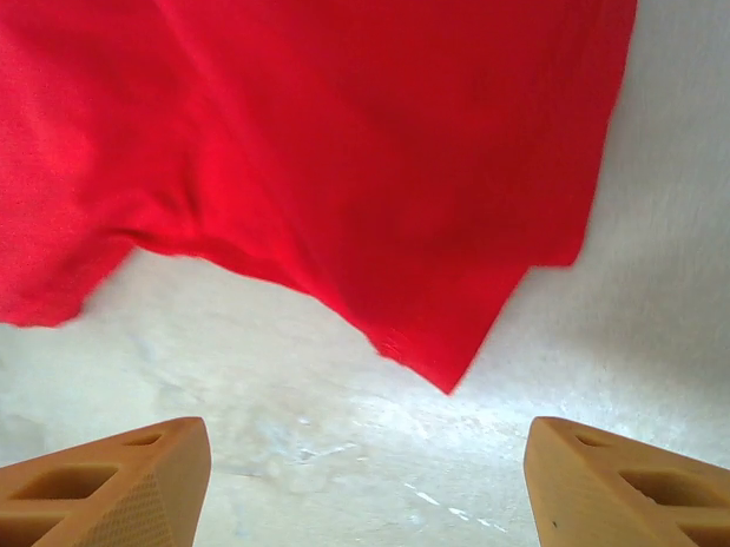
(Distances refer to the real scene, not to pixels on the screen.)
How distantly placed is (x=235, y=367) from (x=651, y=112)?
14.8 cm

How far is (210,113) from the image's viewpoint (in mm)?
137

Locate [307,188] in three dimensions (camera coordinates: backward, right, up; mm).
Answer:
(-124, -15, 23)

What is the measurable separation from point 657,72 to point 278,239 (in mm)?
101

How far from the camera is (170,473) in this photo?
0.08 metres

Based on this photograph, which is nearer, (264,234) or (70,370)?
(264,234)

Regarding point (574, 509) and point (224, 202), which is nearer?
point (574, 509)

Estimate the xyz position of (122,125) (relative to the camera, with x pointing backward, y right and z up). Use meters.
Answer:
(-0.142, -0.075, 0.046)

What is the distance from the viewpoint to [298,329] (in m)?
0.15

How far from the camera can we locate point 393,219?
0.12 meters

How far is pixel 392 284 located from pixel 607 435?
0.06 meters

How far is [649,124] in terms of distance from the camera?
3.71 inches

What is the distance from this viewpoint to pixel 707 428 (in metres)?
0.10

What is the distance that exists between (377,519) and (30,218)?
157 millimetres

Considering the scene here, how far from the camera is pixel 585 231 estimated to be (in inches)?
4.12

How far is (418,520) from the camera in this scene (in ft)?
0.49

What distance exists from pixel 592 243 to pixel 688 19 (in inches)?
1.81

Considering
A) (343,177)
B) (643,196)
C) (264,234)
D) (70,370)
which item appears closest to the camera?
(643,196)

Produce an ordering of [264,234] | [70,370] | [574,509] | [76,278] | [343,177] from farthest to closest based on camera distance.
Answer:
[70,370] → [76,278] → [264,234] → [343,177] → [574,509]

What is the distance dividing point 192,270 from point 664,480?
15.1 centimetres

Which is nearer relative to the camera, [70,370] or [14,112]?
[14,112]

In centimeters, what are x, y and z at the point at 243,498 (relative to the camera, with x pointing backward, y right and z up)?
(-18.9, -5.0, -9.2)

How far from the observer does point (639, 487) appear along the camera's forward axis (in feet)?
0.24
